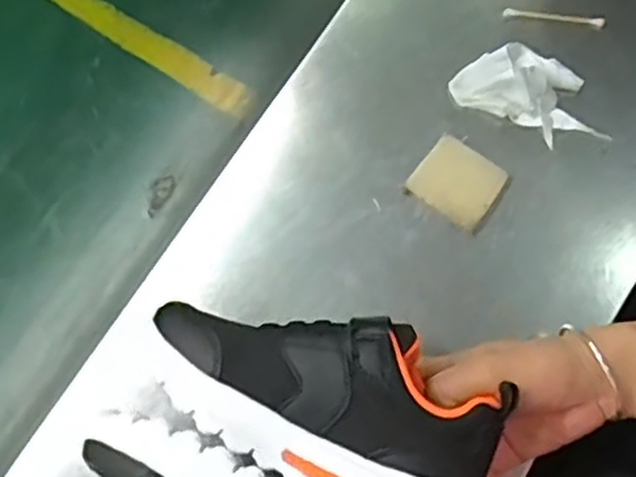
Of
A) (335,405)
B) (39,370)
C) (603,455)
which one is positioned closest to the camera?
(335,405)

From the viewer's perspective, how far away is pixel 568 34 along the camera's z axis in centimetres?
49.7

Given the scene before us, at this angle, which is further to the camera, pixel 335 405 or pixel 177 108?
pixel 177 108

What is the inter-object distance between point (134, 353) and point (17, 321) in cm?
12.2

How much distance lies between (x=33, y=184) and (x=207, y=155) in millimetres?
122

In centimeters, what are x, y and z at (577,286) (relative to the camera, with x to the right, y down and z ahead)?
(17.2, 3.2, 47.4)

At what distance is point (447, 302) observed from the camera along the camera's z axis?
46.9 cm

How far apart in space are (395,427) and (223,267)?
0.587 feet

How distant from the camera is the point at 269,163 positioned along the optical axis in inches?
19.96

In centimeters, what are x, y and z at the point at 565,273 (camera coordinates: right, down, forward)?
(16.4, 2.3, 47.5)

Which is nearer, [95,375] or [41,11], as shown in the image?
[95,375]

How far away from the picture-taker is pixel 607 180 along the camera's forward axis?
1.584 ft

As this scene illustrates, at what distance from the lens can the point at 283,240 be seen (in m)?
0.49

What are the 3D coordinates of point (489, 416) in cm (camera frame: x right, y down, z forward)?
(8.9, 9.2, 37.4)

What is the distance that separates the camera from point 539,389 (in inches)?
15.36

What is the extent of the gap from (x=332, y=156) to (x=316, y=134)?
19 mm

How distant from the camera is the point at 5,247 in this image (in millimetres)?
541

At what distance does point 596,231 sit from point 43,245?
376 millimetres

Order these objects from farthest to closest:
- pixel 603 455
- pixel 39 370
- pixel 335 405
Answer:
pixel 39 370, pixel 603 455, pixel 335 405

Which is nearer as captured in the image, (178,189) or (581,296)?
(581,296)

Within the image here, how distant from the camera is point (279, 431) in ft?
1.25

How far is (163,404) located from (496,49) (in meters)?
0.30

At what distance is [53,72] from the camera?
0.56 m
